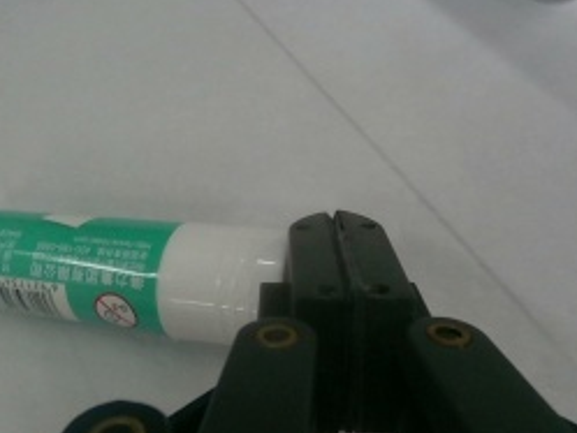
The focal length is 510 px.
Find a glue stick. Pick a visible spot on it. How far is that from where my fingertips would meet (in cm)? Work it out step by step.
Where the fingertips would meet: at (326, 255), depth ~ 11.2 cm
Glue stick: at (163, 279), depth ~ 10.4 cm
Ahead = object depth - fingertip depth = 10.4 - 11.2 = -0.8 cm
Right of the fingertips ~ -3.4 cm
Down from the fingertips ~ 0.4 cm
Straight-line distance = sqrt(ahead**2 + right**2 + down**2) = sqrt((-0.8)**2 + (-3.4)**2 + 0.4**2) = 3.5 cm
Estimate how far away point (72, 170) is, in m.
0.148
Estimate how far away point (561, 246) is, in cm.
11.2
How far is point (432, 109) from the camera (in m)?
0.131
